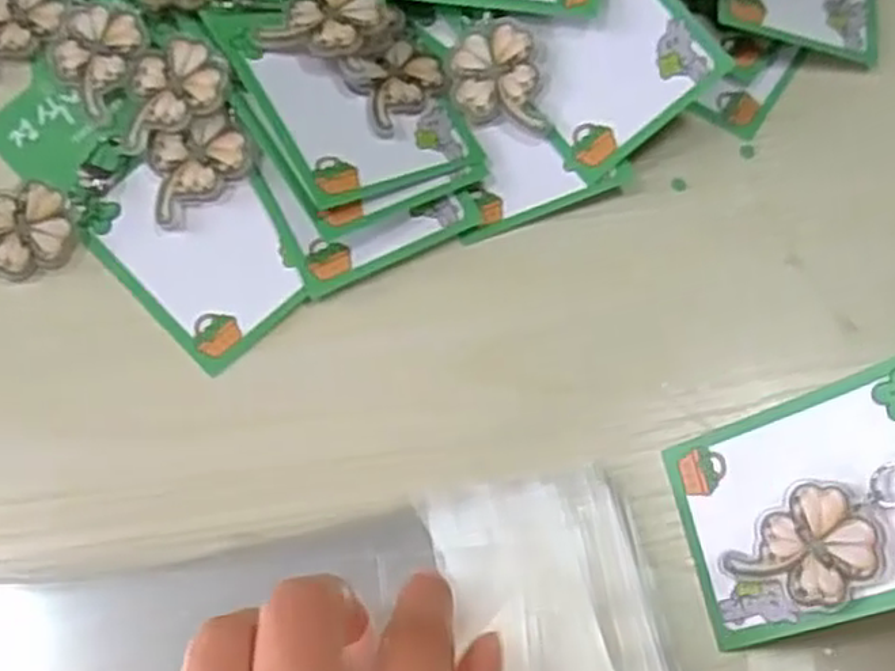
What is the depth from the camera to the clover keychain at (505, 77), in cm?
32.2
